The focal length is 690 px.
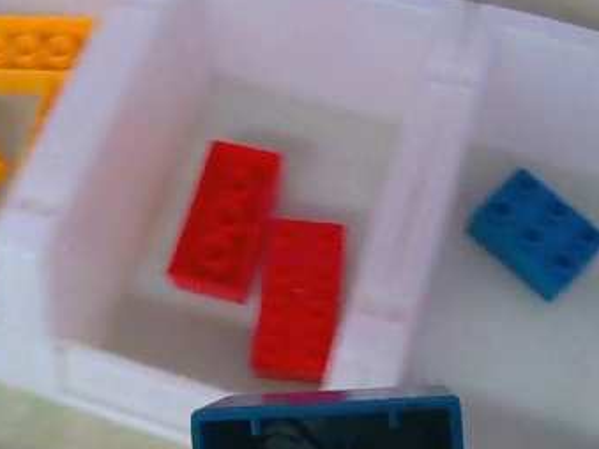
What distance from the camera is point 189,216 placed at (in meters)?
0.29

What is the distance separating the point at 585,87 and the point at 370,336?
0.439ft

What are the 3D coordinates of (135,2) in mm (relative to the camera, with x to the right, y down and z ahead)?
(-62, -84, 267)

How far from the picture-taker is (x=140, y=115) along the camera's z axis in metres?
0.27

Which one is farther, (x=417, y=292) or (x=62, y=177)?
(x=62, y=177)

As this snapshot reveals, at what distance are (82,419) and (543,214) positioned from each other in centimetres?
20.9

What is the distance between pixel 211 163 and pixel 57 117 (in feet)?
0.23

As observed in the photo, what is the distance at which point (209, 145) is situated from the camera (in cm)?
32.6

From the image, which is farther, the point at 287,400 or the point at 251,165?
the point at 251,165

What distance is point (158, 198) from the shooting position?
308mm

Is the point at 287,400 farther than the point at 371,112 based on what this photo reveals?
No

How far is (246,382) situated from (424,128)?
0.13 meters

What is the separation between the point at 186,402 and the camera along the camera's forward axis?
0.24 metres

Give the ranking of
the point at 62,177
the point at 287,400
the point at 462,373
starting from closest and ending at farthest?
the point at 287,400
the point at 62,177
the point at 462,373

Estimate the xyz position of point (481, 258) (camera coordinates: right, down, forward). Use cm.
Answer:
(7.9, 1.5, 29.7)

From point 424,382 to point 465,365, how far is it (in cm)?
1.9

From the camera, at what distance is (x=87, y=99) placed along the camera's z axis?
0.25m

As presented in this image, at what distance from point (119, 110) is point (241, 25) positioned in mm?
74

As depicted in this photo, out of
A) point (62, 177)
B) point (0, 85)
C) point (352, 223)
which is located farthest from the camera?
point (0, 85)

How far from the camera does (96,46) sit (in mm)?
260

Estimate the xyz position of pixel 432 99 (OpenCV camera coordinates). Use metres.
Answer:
(0.046, -0.043, 0.242)

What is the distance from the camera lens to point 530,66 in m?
0.26

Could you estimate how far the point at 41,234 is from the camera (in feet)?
0.76
